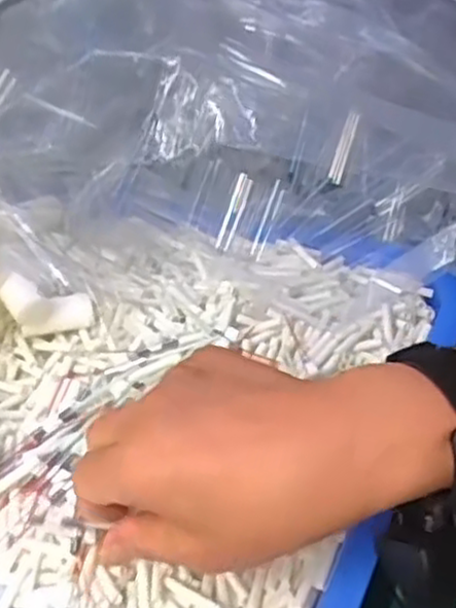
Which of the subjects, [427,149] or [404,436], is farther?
[427,149]

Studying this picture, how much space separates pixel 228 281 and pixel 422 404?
188 mm

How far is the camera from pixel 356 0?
499mm

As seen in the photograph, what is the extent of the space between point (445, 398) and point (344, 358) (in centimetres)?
11.9

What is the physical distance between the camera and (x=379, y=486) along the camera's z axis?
28.1cm

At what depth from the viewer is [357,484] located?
28.1 centimetres

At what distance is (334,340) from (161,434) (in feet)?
0.471

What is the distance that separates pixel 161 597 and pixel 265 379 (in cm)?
10.8

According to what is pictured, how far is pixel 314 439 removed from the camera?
0.938ft

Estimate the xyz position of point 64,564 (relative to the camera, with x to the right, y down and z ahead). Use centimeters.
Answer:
(-7.2, 11.6, 35.1)

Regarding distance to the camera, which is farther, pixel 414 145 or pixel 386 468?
pixel 414 145

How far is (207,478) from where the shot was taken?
0.934ft

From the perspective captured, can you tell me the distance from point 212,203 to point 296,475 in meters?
0.260

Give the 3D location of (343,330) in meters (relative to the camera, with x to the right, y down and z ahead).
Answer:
(0.063, 0.014, 0.416)

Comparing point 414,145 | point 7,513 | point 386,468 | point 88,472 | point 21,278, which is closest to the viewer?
point 386,468

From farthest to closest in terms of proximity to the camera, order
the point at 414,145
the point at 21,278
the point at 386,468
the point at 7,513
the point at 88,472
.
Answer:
1. the point at 414,145
2. the point at 21,278
3. the point at 7,513
4. the point at 88,472
5. the point at 386,468

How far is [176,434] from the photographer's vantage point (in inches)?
11.65

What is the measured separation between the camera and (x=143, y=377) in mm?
417

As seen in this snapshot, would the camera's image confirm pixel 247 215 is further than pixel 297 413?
Yes

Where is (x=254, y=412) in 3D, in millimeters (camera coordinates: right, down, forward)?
(10, 41, 297)

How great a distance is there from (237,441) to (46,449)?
0.132m

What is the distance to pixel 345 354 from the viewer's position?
0.409 m

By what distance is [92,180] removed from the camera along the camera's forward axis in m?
0.471
